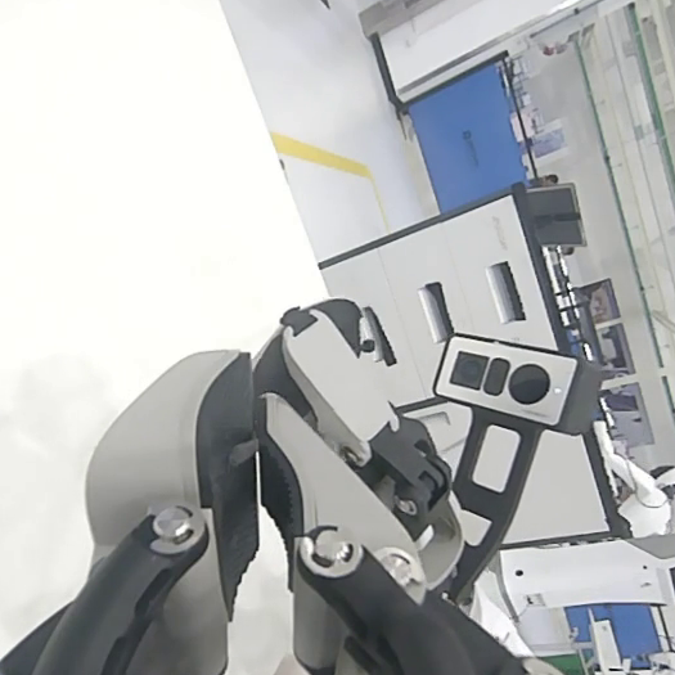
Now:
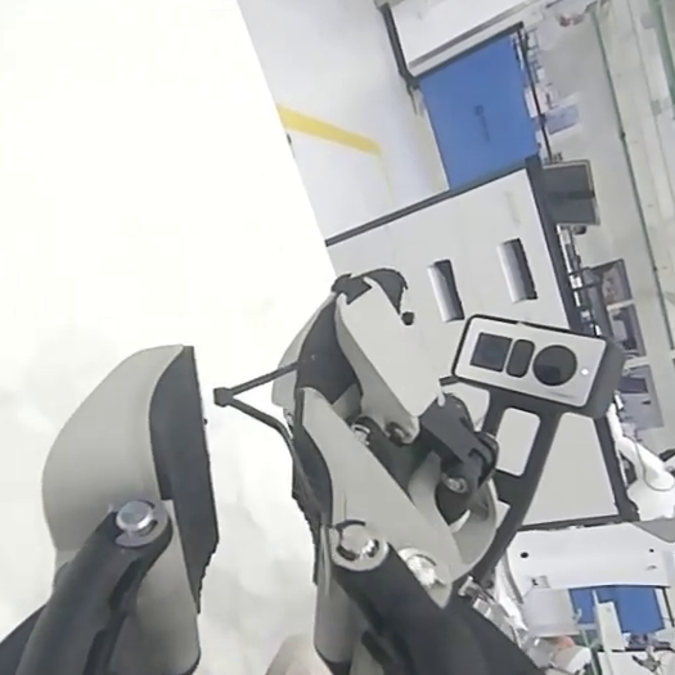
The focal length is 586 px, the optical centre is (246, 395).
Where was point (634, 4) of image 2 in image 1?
[615, 34]
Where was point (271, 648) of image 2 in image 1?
[266, 669]
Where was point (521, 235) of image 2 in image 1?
[508, 259]
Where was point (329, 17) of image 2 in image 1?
[320, 46]
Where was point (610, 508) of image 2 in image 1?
[601, 525]
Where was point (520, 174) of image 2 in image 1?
[506, 200]
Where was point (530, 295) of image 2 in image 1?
[518, 315]
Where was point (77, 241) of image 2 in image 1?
[89, 273]
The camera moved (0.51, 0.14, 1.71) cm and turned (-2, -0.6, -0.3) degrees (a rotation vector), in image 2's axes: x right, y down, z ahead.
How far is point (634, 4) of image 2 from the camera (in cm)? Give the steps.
Same point in image 1: (615, 34)
Lens distortion: too large to triangulate
Depth by eye ≈ 367.2 cm
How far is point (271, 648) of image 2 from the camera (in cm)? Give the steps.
Same point in image 1: (266, 669)
Lens distortion: small
Corrected for the turn = (266, 669) rotated by (2, 0.6, 0.3) degrees = (270, 645)
Shift in y = 645 − 648 = -3 px, too small to triangulate
Depth by eye ≈ 36.2 cm
